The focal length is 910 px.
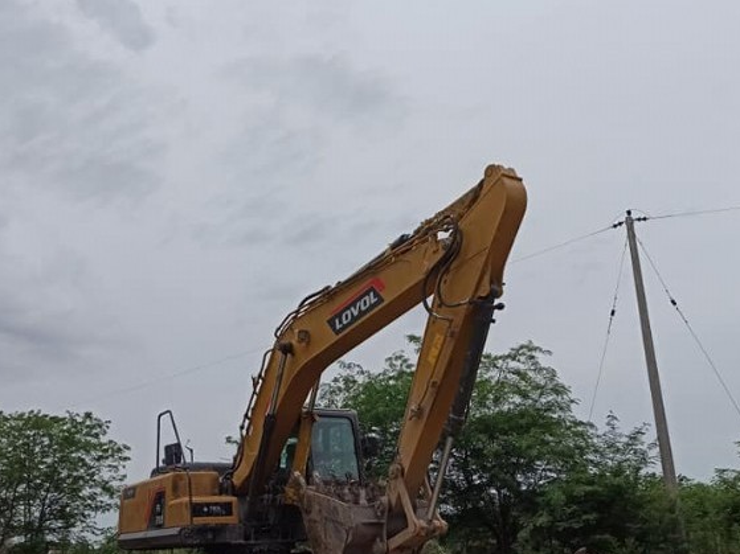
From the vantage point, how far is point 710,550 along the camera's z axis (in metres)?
14.9

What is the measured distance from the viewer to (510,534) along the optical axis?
639 inches

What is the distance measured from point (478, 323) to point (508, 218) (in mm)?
1052

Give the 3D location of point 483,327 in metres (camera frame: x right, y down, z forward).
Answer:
(1.10, 0.49, 8.87)

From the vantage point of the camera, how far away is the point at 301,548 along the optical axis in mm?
10986

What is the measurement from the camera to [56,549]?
24.1 meters

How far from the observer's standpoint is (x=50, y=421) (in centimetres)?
2492

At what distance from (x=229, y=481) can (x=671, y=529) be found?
768cm

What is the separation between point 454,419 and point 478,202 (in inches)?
84.9

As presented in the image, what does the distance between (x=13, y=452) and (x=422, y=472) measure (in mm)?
18509

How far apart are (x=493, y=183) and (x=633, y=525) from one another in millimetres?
8233

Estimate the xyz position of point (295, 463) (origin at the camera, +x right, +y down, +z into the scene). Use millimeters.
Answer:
(-901, 2266, 10967)

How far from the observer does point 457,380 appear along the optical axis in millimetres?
8959

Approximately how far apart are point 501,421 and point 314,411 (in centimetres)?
619

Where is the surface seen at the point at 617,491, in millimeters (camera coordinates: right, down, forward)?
(3977, 3454, 14769)

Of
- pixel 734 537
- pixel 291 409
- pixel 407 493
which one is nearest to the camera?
pixel 407 493

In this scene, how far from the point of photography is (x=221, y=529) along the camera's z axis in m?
10.6

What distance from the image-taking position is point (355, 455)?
11.5m

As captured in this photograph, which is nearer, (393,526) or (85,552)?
(393,526)

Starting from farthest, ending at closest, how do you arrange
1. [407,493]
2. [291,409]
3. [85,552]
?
1. [85,552]
2. [291,409]
3. [407,493]

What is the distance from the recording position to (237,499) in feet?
35.6

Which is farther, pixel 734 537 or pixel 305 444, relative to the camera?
pixel 734 537
